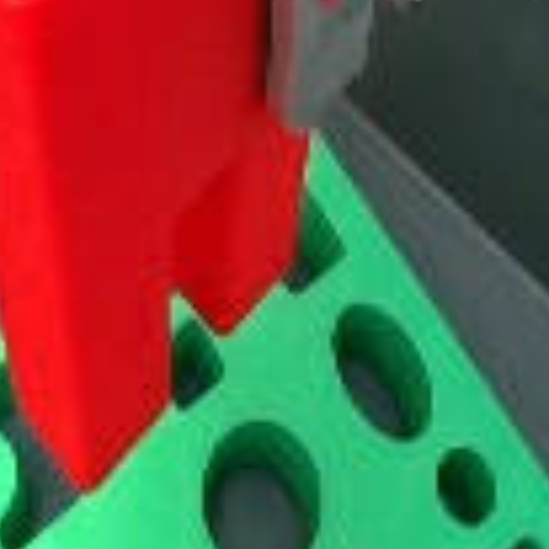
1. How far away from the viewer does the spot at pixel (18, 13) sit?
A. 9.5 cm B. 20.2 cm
A. 9.5 cm
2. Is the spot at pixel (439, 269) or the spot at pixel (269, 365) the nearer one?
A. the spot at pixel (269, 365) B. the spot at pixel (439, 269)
A. the spot at pixel (269, 365)
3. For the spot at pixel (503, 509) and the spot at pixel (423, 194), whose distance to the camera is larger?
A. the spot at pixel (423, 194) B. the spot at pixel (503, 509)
A. the spot at pixel (423, 194)
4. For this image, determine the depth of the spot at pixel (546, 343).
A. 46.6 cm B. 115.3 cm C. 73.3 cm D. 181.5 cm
A. 46.6 cm
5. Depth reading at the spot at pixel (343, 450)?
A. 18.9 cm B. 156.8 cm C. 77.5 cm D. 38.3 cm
D. 38.3 cm
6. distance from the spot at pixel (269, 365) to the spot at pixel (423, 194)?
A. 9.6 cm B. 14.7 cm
B. 14.7 cm
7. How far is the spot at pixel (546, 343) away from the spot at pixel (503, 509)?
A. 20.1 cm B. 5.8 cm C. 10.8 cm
C. 10.8 cm
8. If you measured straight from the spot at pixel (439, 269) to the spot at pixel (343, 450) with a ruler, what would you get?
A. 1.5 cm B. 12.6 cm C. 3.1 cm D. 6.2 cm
B. 12.6 cm
